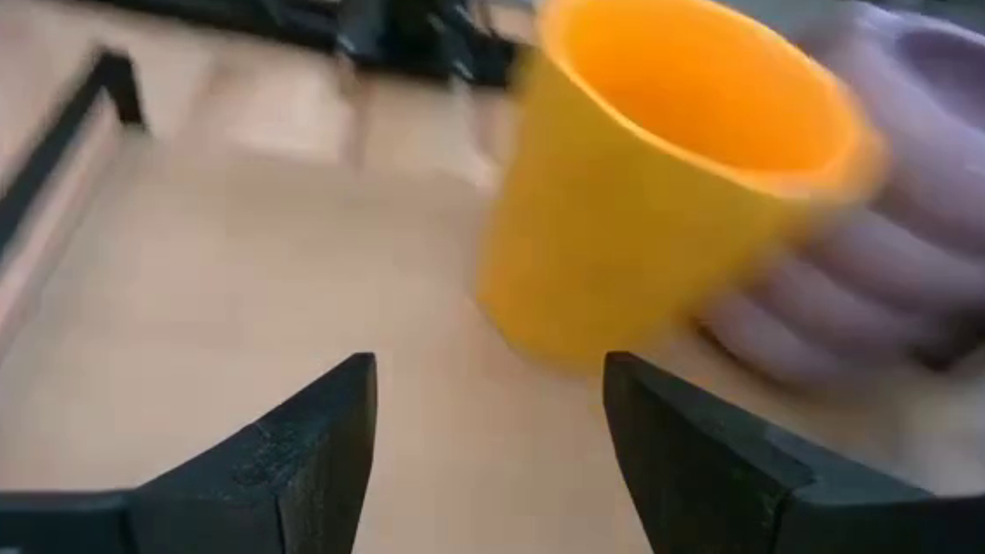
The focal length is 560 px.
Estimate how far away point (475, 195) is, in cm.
24.2
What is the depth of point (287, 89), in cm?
48.6
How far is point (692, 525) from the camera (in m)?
0.076
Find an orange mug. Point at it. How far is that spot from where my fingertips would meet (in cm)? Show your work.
Where the fingertips would meet: pixel (498, 371), depth: about 10.9 cm
Orange mug: pixel (666, 188), depth: about 12.5 cm
Ahead = object depth - fingertip depth = 12.5 - 10.9 = 1.6 cm
Right of the fingertips: about 3.9 cm
Down from the fingertips: about -3.8 cm
Straight-line distance = sqrt(ahead^2 + right^2 + down^2) = sqrt(1.6^2 + 3.9^2 + (-3.8)^2) = 5.7 cm
